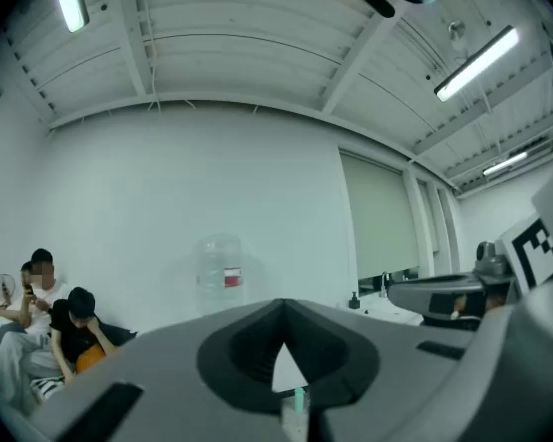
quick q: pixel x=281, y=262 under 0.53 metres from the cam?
no
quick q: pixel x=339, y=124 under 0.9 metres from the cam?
no
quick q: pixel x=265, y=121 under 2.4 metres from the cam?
yes
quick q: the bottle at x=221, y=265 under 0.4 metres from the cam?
no
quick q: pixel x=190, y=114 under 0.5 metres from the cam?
no
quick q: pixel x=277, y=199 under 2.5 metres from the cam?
yes
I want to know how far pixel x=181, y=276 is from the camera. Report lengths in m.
I'd say 0.905 metres.
